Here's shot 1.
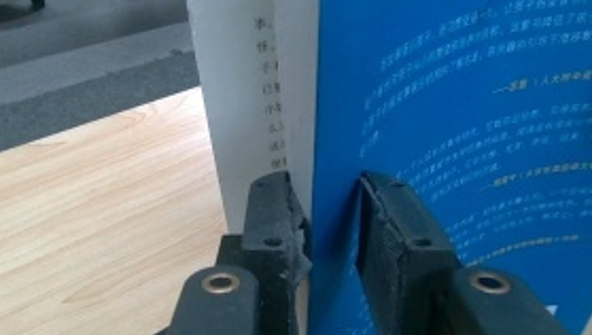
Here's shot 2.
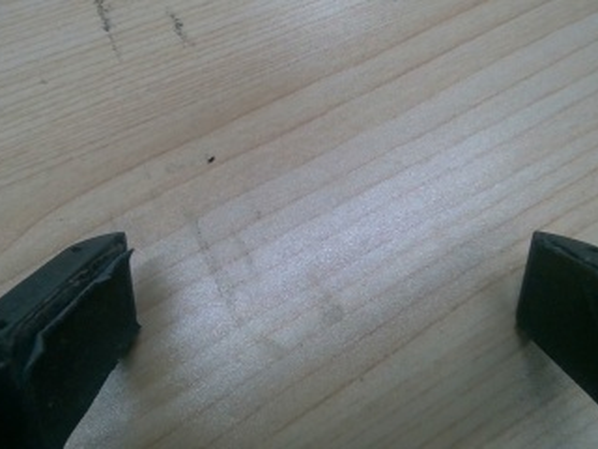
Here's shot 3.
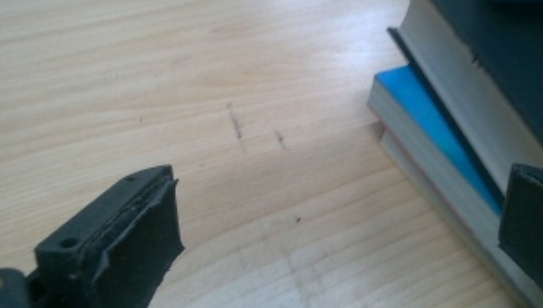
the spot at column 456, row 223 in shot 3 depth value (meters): 0.157
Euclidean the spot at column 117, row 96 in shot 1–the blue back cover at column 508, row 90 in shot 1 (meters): 1.433
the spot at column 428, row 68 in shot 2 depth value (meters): 0.127
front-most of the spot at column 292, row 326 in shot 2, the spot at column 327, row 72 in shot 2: spot at column 292, row 326 in shot 2
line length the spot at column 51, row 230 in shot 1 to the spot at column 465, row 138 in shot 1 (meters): 0.335
